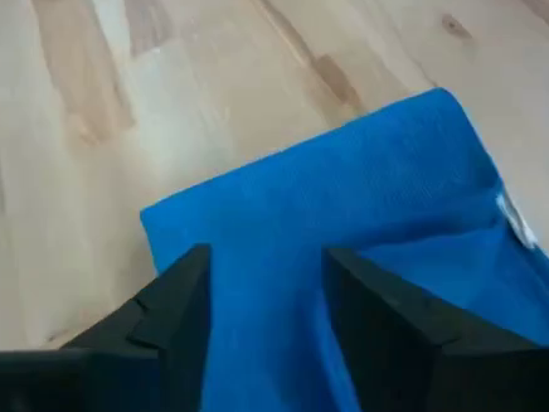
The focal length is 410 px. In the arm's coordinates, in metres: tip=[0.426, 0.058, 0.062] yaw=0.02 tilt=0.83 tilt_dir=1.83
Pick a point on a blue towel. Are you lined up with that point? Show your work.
Blue towel: at (384, 188)
Going straight down, the gripper lands at: (306, 305)
Error right in the image ≈ 0.037 m
Error up in the image ≈ 0.045 m
Image right, in the arm's axes = (cos(yaw), sin(yaw)) = (cos(0.02), sin(0.02)) = (1.000, 0.020)
Image up, in the arm's axes = (-sin(yaw), cos(yaw)) = (-0.020, 1.000)
Move = error right * image right + error up * image up = 0.037 * (1.000, 0.020) + 0.045 * (-0.020, 1.000) = (0.036, 0.046) m
Target = tip + move = (0.426, 0.058) + (0.036, 0.046) = (0.462, 0.104) m
Distance to move = sqrt(0.036^2 + 0.046^2) = 0.058 m
Lined up (within 0.02 m)? 0.058 >= 0.02, so no
